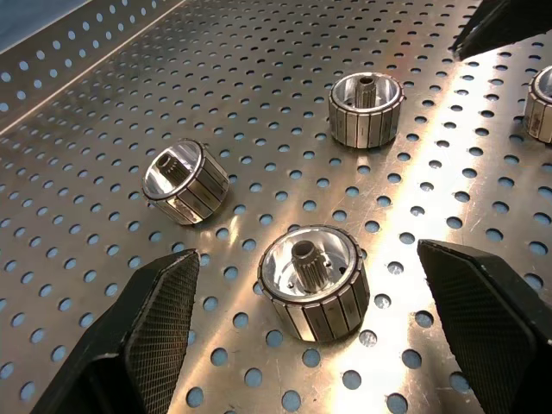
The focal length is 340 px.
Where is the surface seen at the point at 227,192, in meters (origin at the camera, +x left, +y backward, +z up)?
(0.025, -0.177, 0.010)

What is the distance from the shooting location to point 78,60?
0.937 ft

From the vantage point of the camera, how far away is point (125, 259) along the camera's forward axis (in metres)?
0.162

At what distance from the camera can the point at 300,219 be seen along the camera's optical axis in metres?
0.158

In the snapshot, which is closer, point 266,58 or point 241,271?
point 241,271

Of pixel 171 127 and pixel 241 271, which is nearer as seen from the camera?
pixel 241 271

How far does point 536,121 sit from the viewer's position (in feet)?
0.515

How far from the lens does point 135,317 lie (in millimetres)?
66

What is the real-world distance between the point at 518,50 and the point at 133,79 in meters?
0.274

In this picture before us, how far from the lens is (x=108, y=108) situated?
9.85 inches

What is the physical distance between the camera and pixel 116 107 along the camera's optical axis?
0.248 m

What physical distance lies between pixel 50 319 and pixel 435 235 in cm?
17.1

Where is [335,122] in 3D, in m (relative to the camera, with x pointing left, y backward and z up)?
(-0.031, -0.173, 0.047)

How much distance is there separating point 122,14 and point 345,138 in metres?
0.260

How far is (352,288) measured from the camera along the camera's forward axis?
0.353 feet

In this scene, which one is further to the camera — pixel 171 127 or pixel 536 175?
pixel 171 127

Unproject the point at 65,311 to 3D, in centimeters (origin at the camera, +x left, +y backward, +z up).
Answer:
(9.4, -15.0, -4.4)

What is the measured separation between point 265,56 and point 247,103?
0.180 ft

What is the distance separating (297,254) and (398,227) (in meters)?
0.058

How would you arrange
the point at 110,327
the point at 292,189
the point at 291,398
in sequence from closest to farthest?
the point at 110,327 → the point at 291,398 → the point at 292,189

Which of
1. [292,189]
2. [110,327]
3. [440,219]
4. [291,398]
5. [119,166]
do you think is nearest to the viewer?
[110,327]

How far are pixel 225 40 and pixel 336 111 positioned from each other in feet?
0.542

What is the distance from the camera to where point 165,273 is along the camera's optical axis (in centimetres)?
8.0
